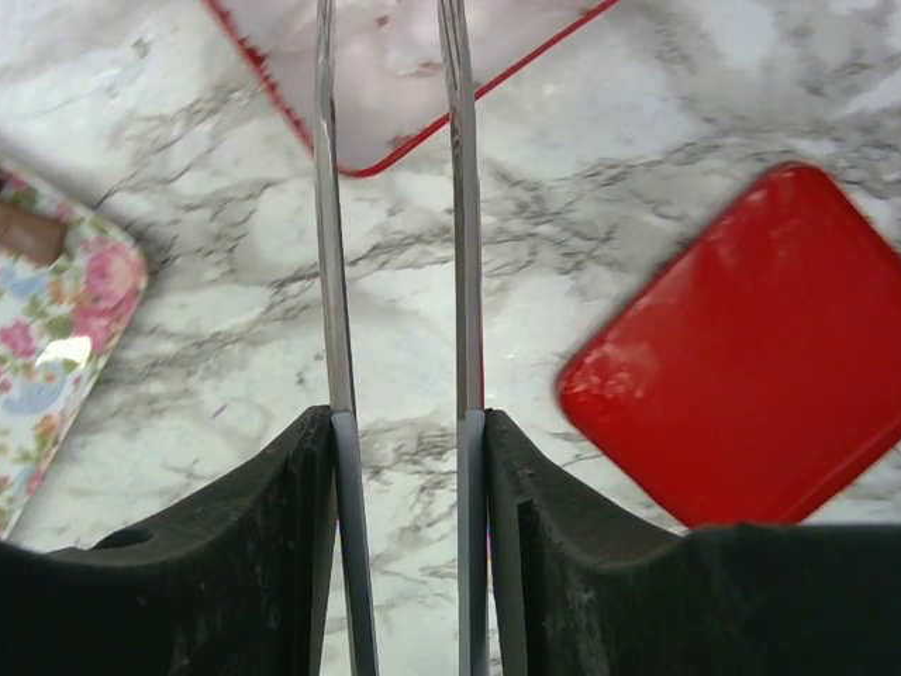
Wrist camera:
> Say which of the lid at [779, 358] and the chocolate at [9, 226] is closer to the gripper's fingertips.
The chocolate
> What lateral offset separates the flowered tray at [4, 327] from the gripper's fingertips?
Left: 8.5 in
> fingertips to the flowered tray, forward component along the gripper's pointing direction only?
5.0 in
